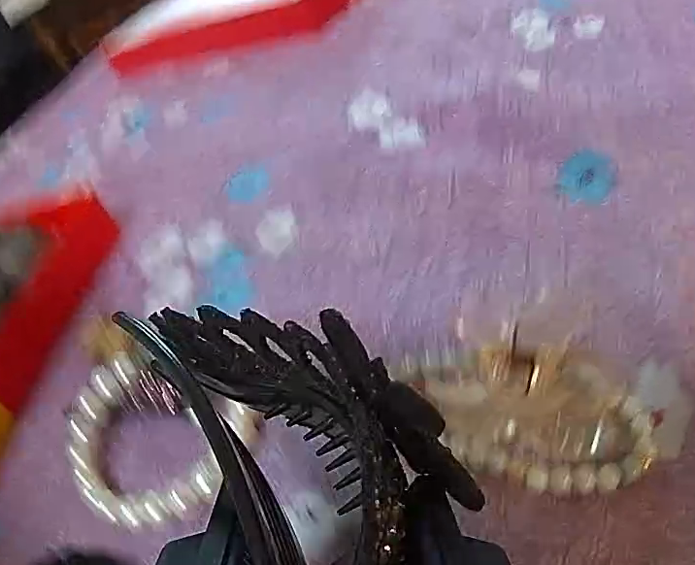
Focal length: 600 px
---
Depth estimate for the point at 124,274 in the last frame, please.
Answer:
26.4 cm.
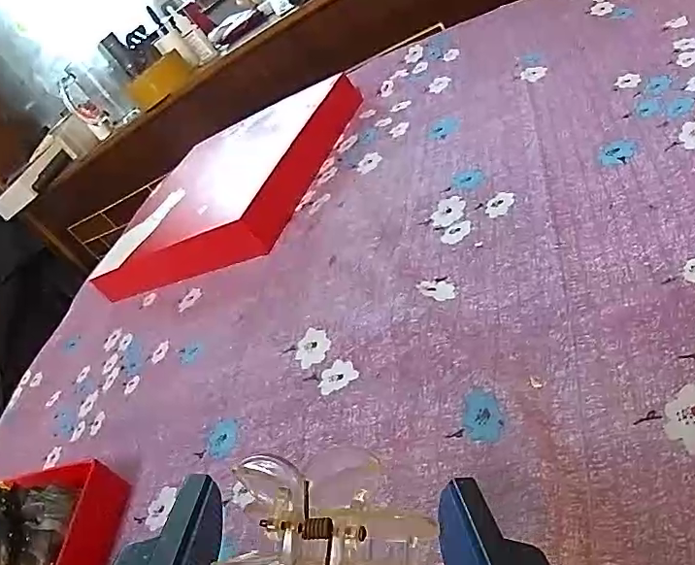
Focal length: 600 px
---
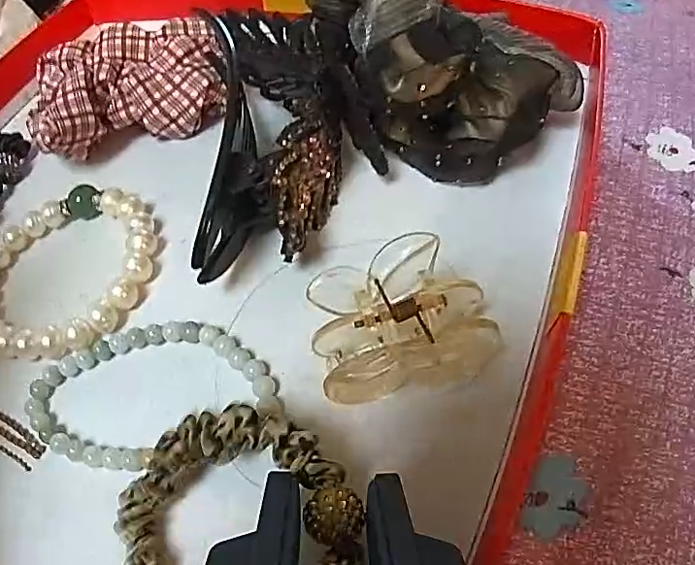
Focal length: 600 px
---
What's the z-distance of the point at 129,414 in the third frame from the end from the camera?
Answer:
19.7 cm.
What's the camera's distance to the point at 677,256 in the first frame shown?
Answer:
16.0 cm.
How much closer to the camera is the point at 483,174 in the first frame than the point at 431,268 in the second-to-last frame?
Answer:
9.6 cm.
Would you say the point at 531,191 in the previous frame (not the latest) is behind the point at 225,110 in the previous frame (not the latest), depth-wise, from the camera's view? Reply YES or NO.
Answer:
NO.
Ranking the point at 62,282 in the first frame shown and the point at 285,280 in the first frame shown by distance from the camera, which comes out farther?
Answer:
The point at 62,282 in the first frame shown.
